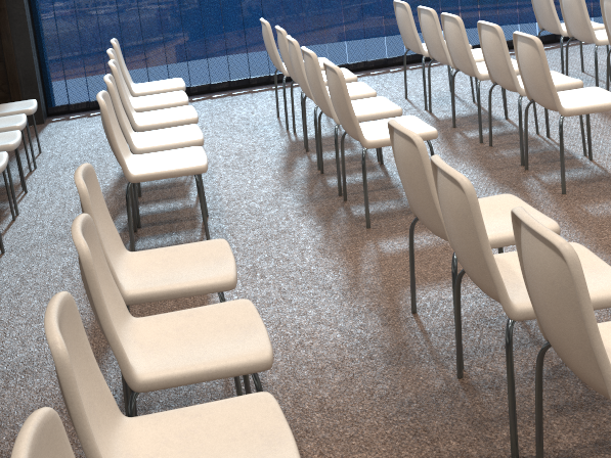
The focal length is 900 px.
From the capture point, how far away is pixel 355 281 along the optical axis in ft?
14.3

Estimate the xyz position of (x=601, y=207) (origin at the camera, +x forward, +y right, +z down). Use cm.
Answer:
(496, 156, -13)

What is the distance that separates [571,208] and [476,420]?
2101mm

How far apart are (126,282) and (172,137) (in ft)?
7.49

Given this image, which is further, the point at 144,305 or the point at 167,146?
the point at 167,146

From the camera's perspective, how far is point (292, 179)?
599 centimetres

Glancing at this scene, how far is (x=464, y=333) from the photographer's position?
3.80 m

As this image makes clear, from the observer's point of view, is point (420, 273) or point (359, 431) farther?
point (420, 273)

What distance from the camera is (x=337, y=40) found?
29.7 feet

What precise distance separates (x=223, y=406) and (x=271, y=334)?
4.67 ft

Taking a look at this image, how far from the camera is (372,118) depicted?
5495 mm

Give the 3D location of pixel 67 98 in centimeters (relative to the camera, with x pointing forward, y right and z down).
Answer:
(875, -238, -128)

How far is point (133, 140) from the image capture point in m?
5.51

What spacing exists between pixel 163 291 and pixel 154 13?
19.3ft

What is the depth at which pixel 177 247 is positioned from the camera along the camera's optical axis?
3674mm

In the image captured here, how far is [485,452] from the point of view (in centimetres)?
306

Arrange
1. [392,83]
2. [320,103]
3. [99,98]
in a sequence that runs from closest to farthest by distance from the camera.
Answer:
[99,98], [320,103], [392,83]

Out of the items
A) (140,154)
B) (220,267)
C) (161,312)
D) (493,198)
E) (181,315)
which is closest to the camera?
(181,315)

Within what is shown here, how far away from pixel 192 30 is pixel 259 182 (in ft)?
10.8

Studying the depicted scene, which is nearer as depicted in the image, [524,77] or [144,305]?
[144,305]

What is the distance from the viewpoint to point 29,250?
521 cm

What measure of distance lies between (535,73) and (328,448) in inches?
110

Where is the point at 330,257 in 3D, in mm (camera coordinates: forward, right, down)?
(4684, 122, 136)
